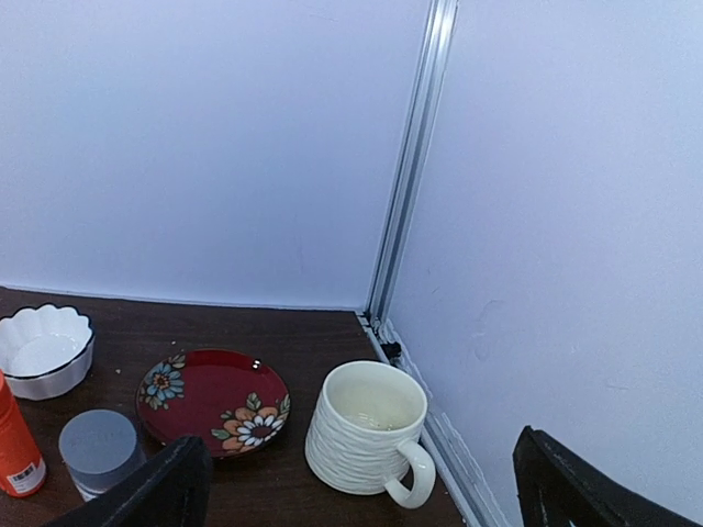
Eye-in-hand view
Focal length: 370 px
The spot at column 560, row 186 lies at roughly 29.2 centimeters from the camera.
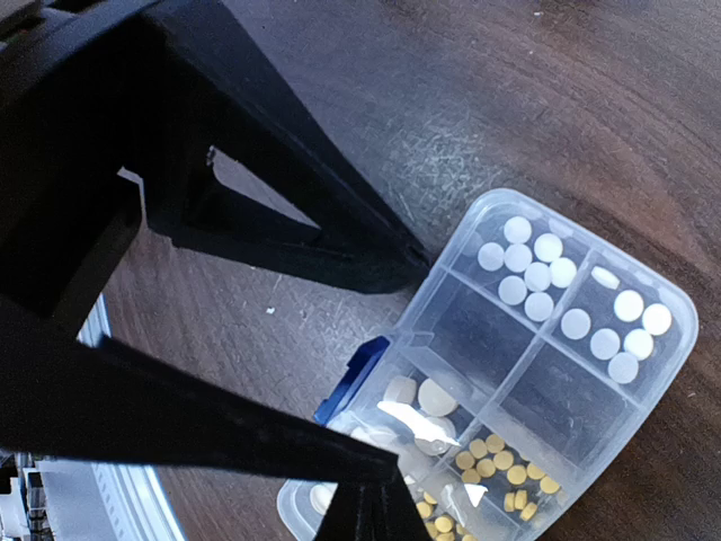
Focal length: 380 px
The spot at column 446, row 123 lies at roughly 12.7 centimeters from the camera.
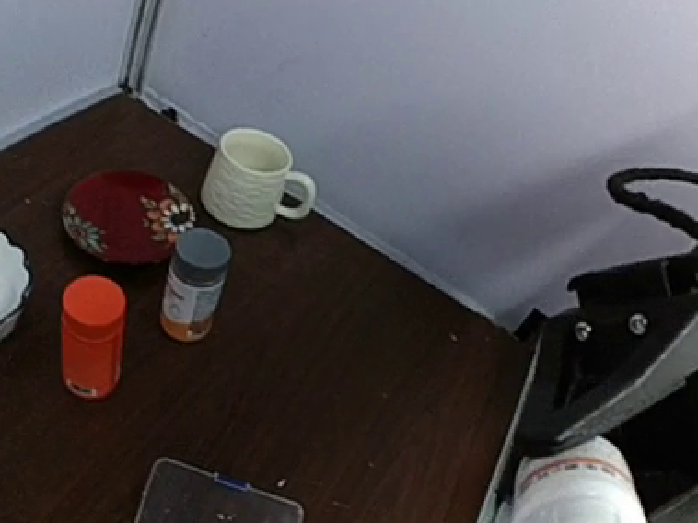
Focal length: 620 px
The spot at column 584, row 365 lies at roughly 19.5 centimeters from the camera.
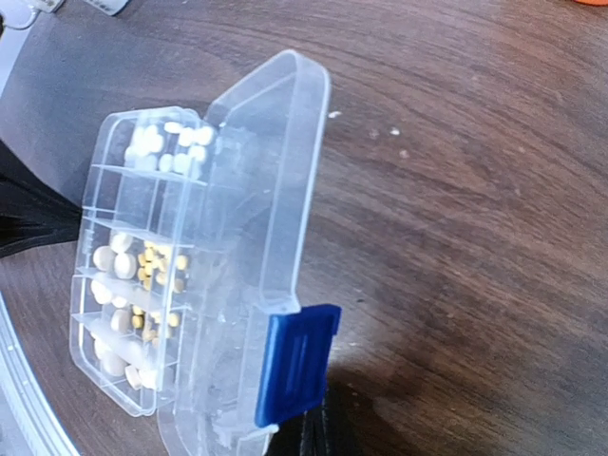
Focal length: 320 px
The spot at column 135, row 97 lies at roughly 15.2 centimeters from the camera.
